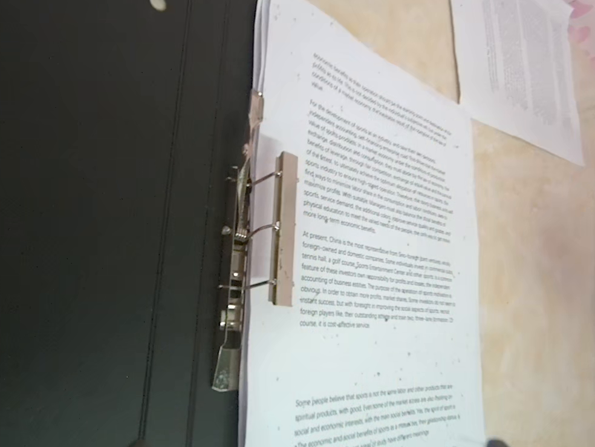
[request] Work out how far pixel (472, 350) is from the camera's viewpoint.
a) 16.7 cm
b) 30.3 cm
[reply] b
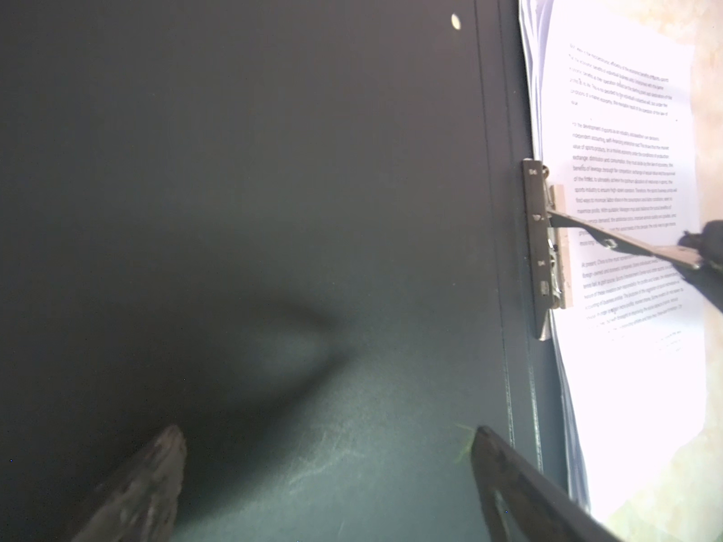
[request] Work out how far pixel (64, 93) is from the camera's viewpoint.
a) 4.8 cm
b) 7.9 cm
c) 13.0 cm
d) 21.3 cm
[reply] b
